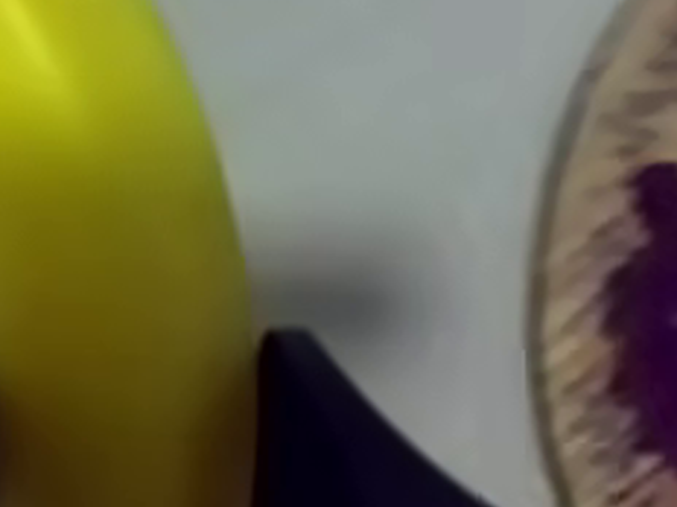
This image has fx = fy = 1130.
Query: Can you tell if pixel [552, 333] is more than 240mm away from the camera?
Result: Yes
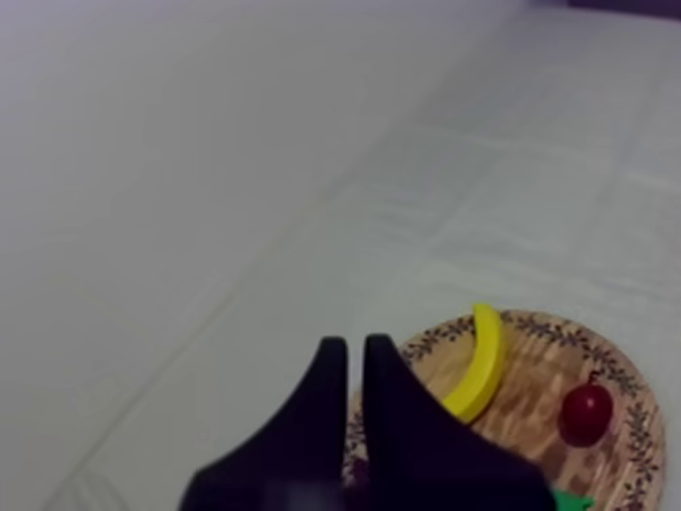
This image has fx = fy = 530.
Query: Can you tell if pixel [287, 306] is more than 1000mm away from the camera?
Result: No
